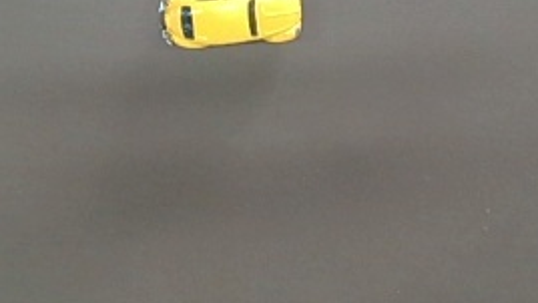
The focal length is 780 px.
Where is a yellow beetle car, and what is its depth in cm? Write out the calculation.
Pixel: (257, 11)
Opposite edges: (161, 18), (299, 10)
Span in the image = √((299 − 161)² + (18 − 10)²) = 138 px
True span ≈ 10.6 cm
Distance = focal length × true span / span in the image = 780 × 10.6 / 138 = 59.9 cm
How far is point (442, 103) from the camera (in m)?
0.636
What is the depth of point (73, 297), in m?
0.670
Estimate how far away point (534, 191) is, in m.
0.651
